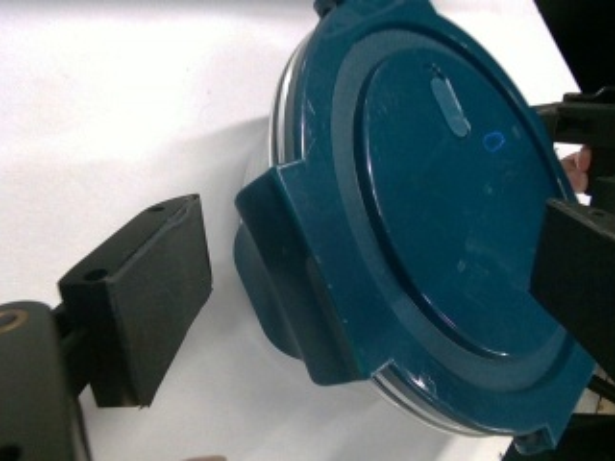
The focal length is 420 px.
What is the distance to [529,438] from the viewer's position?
0.116 metres

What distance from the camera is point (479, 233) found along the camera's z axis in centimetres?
12.9

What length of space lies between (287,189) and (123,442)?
3.39 inches

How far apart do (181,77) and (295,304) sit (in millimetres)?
113

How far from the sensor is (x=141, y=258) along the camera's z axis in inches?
3.00

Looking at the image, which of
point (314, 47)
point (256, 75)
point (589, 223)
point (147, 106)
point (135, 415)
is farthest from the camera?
point (256, 75)

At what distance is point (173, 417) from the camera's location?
0.127 metres

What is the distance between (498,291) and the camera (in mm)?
125

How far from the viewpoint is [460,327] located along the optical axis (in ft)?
0.362

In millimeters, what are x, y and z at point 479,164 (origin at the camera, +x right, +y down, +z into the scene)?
(60, -23, 141)

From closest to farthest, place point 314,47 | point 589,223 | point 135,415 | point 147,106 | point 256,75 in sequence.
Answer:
point 589,223
point 314,47
point 135,415
point 147,106
point 256,75

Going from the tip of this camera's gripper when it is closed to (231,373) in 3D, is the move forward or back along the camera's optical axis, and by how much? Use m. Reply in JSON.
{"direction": "forward", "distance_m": 0.034}

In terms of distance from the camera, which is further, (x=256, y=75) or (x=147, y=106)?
(x=256, y=75)

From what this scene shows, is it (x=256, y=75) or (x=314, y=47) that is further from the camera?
(x=256, y=75)

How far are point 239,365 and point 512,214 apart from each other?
0.109m

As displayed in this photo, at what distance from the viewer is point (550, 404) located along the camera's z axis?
120 millimetres

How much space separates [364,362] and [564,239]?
0.052 meters

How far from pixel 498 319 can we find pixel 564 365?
3.3 centimetres

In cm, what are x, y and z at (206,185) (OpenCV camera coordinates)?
(-3.7, -1.7, 15.7)

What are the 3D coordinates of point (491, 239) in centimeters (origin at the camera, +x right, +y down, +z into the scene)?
(6.0, 0.3, 13.2)

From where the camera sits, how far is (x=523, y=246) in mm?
140

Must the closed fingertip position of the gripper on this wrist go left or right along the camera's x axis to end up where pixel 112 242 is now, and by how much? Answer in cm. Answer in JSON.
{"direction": "left", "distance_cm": 5.0}

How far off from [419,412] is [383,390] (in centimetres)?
1.2

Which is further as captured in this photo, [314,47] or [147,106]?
[147,106]

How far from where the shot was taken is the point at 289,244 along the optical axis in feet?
0.302

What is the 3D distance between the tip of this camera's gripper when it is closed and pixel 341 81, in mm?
37

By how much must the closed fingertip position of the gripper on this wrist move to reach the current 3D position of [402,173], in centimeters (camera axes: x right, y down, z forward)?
(1.3, -1.1, 0.9)
